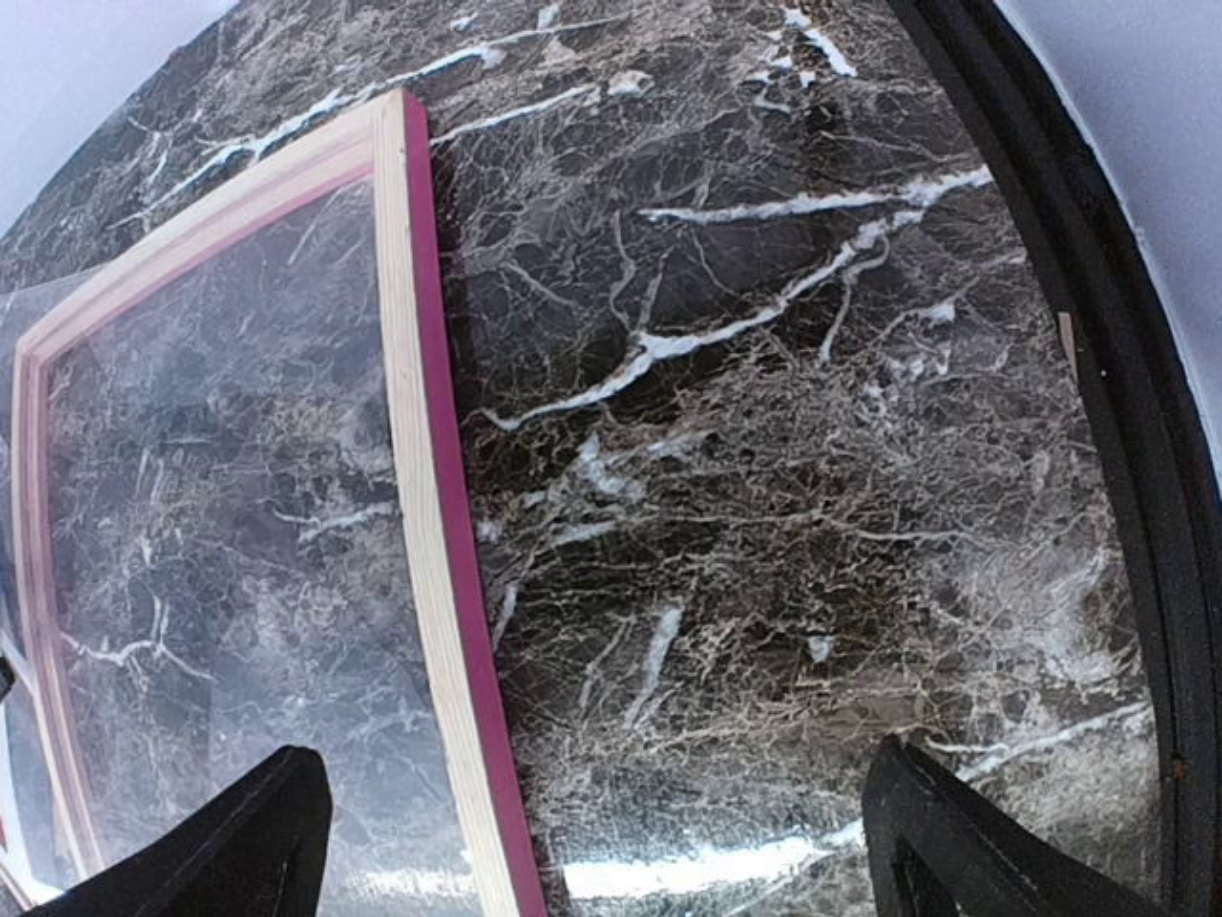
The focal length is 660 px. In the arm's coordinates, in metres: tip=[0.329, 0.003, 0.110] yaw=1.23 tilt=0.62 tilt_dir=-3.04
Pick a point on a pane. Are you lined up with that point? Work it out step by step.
Pane: at (235, 591)
Where the gripper would land, going straight down: (696, 665)
Offset right in the picture ~ -0.194 m
Offset up in the picture ~ 0.014 m
Picture right, in the arm's axes = (cos(yaw), sin(yaw)) = (cos(1.23), sin(1.23)) = (0.334, 0.942)
Picture up, in the arm's axes = (-sin(yaw), cos(yaw)) = (-0.942, 0.334)
Move = offset right * picture right + offset up * picture up = -0.194 * (0.334, 0.942) + 0.014 * (-0.942, 0.334) = (-0.078, -0.178) m
New position = tip + move = (0.329, 0.003) + (-0.078, -0.178) = (0.251, -0.175) m
Length of the move = sqrt((-0.078)**2 + (-0.178)**2) = 0.194 m
Lined up (within 0.02 m)? 0.194 >= 0.02, so no
